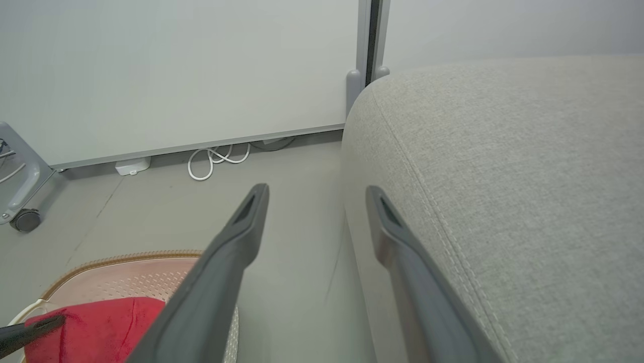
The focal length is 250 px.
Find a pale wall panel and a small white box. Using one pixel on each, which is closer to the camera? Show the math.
Pale wall panel: pixel (176, 71), depth ~ 59.2 cm
Small white box: pixel (132, 165), depth ~ 76.6 cm
Depths: 59.2 < 76.6
Closer to the camera: pale wall panel
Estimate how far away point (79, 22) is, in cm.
48.8
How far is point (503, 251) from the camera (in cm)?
15.8
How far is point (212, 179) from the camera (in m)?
0.738
